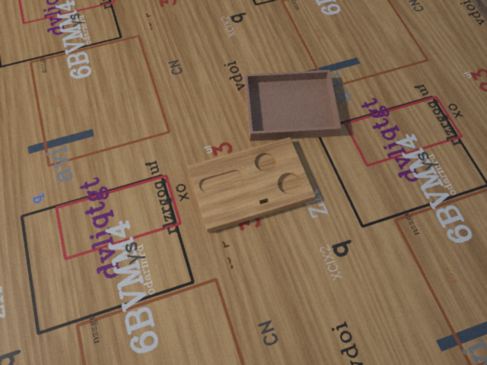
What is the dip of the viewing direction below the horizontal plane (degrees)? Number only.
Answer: 64
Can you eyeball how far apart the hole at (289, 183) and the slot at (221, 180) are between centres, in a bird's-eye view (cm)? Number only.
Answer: 8.4
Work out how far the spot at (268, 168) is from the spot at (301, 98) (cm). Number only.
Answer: 12.0
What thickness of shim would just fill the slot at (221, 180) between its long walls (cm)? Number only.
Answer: 2.0
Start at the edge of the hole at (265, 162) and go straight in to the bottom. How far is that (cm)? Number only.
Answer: 0.5
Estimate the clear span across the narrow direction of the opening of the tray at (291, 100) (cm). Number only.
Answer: 8.8
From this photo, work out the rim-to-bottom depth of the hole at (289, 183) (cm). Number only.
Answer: 0.6
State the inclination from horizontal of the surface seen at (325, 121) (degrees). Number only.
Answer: 0
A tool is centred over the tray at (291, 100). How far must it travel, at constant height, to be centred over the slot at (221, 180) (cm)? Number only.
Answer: 14.7
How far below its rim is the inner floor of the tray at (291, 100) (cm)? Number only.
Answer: 1.5
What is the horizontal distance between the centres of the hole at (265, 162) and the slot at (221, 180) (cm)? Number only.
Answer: 6.0
